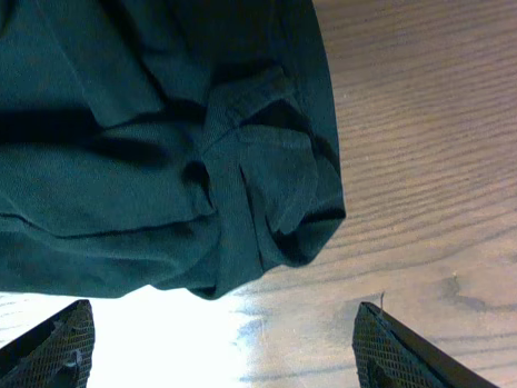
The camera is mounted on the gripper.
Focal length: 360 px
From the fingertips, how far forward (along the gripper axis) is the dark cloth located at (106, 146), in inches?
3.5 in.
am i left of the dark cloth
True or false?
False.
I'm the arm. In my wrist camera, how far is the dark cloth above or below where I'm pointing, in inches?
Up by 0.9 in.
